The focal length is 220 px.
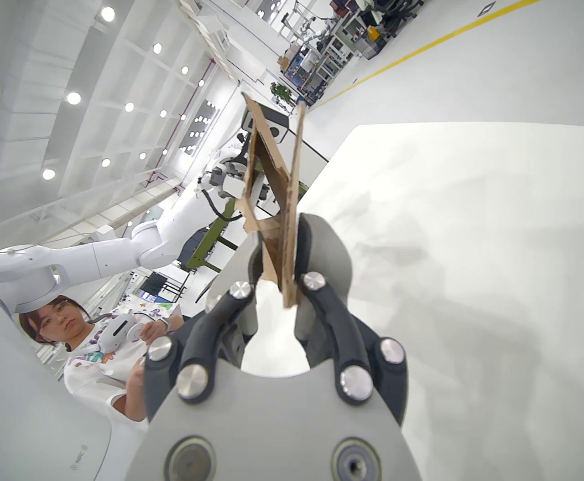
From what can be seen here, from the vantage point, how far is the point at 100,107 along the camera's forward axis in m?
3.967

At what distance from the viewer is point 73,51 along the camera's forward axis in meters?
3.158

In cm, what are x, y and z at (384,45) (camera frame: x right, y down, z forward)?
(116.5, -224.0, 259.4)

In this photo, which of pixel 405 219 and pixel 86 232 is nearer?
pixel 405 219

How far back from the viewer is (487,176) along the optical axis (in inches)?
8.25

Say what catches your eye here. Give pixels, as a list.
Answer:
- carton [278,191]

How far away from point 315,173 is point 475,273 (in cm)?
135.9

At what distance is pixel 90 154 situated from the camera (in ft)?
14.149

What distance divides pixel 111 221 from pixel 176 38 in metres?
4.356

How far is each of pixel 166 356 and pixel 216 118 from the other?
6813mm

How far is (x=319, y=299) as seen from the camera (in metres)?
0.080

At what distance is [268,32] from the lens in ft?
12.871

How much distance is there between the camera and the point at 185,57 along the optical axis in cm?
500.7

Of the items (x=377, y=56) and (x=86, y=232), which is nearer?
(x=377, y=56)

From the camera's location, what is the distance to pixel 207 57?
217.28 inches

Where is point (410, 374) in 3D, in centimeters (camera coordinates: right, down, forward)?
(10.2, 12.8, 17.7)

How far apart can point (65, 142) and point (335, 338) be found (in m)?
5.934

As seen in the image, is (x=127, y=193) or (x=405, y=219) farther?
(x=127, y=193)
